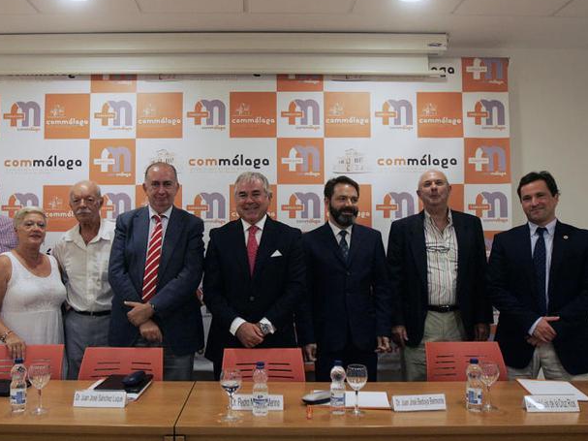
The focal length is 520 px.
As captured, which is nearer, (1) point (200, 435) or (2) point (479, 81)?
(1) point (200, 435)

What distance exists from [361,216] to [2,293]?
248 centimetres

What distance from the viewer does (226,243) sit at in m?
3.07

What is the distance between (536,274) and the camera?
10.2ft

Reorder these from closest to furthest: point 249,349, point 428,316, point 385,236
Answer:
point 249,349
point 428,316
point 385,236

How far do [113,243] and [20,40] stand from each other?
187 centimetres

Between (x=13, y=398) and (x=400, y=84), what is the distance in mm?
3331

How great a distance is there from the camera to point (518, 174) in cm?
424

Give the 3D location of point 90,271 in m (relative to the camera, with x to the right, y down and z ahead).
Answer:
(-1.24, 0.31, 3.07)

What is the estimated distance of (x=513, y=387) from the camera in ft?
7.76

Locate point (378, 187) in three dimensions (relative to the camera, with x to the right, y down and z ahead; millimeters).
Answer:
(623, -246, 3976)

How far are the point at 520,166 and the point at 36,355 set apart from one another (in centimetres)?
368

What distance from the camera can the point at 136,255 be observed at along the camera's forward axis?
299 centimetres

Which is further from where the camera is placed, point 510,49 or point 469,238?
point 510,49

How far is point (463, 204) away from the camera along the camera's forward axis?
158 inches

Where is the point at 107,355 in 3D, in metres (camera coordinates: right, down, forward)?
(-0.94, 0.68, 2.52)

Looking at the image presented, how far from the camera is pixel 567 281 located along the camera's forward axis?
10.0 feet

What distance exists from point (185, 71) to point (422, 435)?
9.80 feet

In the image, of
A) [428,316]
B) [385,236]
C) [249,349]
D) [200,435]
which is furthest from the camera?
[385,236]

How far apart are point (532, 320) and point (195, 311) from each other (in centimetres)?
188

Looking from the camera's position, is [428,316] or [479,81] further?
[479,81]

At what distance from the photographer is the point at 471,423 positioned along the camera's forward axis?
183 cm

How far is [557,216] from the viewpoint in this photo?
4.25 meters
